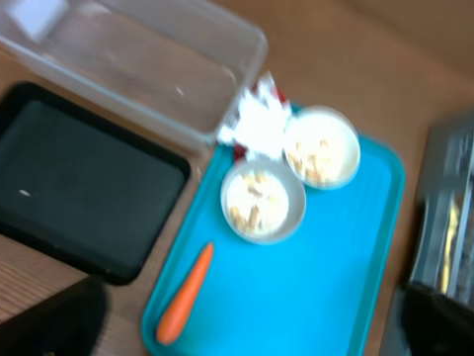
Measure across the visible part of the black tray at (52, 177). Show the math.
Physical span ≈ 19.7 cm
Edges: (29, 245), (94, 114)
Span in the image = √((94 - 29)² + (245 - 114)²) = 146 px
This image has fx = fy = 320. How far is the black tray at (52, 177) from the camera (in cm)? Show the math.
Depth = focal length × physical span / span in the image = 320 × 19.7 / 146 = 43.2 cm
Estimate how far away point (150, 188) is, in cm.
46.2
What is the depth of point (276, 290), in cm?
46.2
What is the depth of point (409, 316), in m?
0.090
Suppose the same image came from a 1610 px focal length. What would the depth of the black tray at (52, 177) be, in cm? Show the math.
Depth = focal length × physical span / span in the image = 1610 × 19.7 / 146 = 217.2 cm
